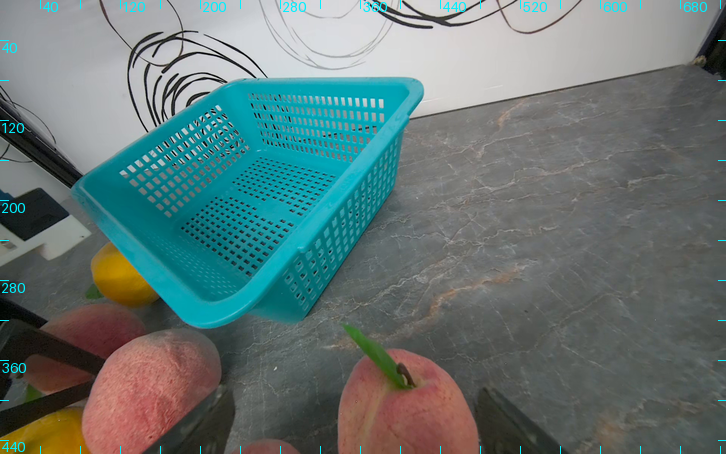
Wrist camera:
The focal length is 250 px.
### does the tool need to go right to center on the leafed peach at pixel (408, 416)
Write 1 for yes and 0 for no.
1

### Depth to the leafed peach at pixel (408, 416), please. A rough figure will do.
12 cm or so.

